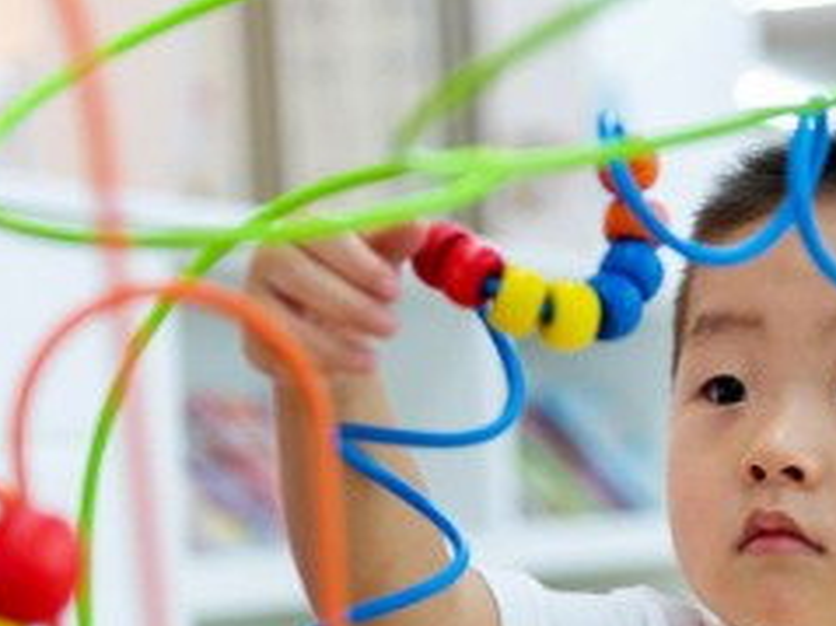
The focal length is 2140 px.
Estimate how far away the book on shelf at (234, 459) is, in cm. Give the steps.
Endpoints: (222, 390), (237, 546)
Physical size: about 15.1 cm
Size in pixels = sqrt((237 - 222)^2 + (546 - 390)^2) = 157 px
Depth = focal length * physical size / size in pixels = 2140 * 15.1 / 157 = 205.8 cm
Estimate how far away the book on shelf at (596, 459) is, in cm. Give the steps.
Endpoints: (519, 468), (650, 468)
Physical size: about 15.5 cm
Size in pixels = 650 - 519 = 131 px
Depth = focal length * physical size / size in pixels = 2140 * 15.5 / 131 = 253.2 cm
